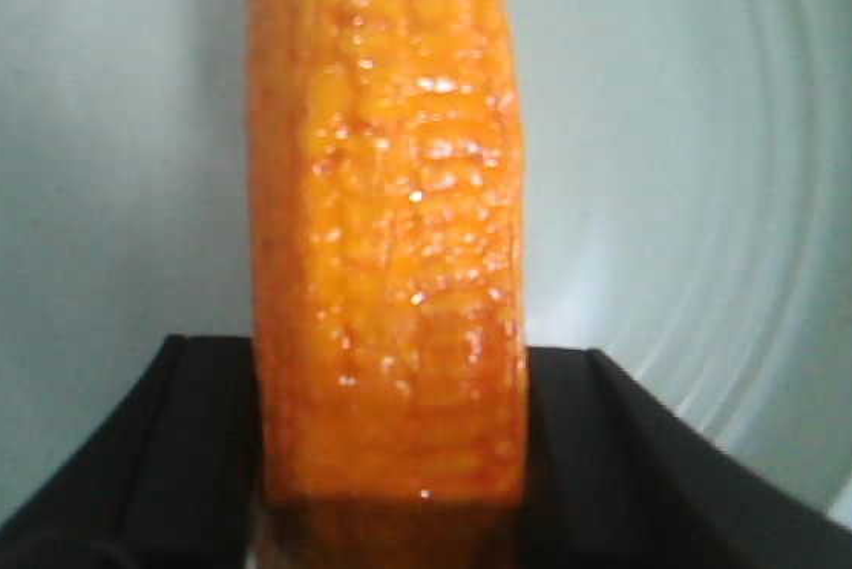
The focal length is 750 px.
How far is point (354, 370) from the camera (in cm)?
9.1
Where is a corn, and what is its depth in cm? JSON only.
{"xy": [386, 164], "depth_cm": 9.1}
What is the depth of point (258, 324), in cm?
9.8
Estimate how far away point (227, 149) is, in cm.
13.2
